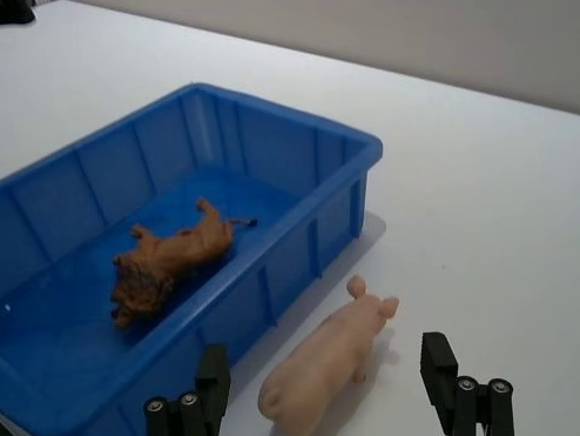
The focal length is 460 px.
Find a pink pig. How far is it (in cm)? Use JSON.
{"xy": [296, 394], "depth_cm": 19.2}
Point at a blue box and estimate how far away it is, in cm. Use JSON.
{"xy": [29, 339], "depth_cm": 28.0}
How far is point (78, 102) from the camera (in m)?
0.53
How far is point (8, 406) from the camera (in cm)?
17.4
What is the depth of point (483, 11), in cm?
46.1
